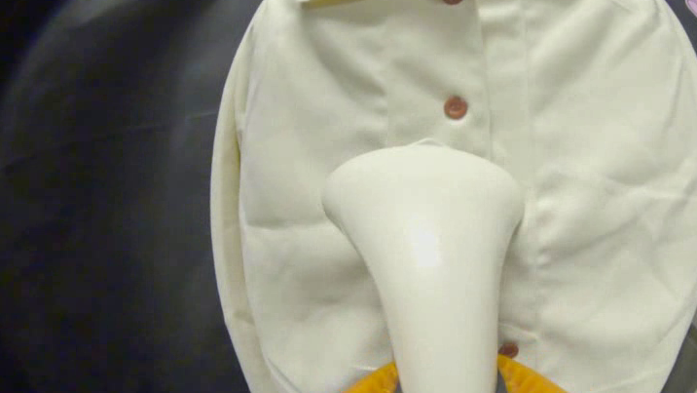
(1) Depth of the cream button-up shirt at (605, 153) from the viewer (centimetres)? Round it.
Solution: 14 centimeters.
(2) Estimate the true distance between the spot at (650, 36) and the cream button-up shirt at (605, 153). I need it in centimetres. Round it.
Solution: ~13 centimeters
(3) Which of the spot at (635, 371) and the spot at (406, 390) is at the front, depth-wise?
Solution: The spot at (406, 390) is nearer.
